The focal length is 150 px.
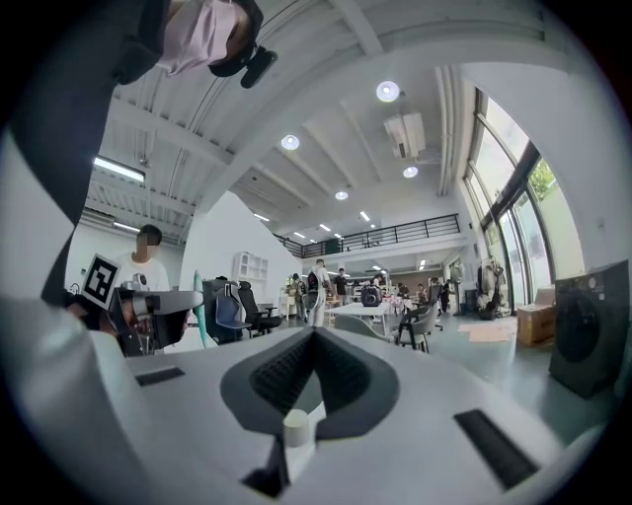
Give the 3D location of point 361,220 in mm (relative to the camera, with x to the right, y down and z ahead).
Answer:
(2465, -1688, 7967)

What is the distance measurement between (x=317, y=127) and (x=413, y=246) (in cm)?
553.6

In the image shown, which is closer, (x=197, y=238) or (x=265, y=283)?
(x=197, y=238)

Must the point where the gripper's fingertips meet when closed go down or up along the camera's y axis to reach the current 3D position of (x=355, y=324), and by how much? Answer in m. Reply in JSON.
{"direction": "down", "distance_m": 0.430}

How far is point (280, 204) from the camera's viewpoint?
24.846ft

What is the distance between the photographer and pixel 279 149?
4673 millimetres

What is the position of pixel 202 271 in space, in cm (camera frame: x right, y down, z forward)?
(-224.6, 41.1, 249.4)

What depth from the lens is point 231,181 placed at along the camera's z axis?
69.64 inches

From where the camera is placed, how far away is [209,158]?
55.21 inches

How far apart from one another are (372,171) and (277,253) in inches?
208.12

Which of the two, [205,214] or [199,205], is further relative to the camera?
[205,214]

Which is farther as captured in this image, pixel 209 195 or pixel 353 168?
pixel 353 168

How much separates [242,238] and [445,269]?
28.029 ft

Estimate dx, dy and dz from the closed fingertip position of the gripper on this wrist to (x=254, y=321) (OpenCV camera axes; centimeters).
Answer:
(-99.6, 106.6, 203.2)

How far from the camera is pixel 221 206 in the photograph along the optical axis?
3152mm

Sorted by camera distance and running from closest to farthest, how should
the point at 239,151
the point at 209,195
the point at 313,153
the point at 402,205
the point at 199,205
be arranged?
1. the point at 239,151
2. the point at 209,195
3. the point at 199,205
4. the point at 313,153
5. the point at 402,205

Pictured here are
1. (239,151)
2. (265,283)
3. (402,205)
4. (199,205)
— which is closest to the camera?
(239,151)

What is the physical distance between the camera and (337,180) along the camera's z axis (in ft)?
21.565

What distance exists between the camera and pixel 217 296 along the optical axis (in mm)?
2105

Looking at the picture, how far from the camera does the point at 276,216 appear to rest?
792.7 centimetres

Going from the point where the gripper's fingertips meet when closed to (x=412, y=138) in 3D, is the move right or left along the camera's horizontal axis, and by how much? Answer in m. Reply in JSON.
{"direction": "right", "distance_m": 2.892}

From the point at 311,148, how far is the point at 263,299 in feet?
18.108

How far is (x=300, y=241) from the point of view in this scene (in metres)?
7.995

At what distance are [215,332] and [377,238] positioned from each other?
20.553 feet

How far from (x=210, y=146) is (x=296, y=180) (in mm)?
5302

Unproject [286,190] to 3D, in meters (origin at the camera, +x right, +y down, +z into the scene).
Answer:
(-1.432, -2.827, 6.645)

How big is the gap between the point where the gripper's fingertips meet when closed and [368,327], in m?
0.916
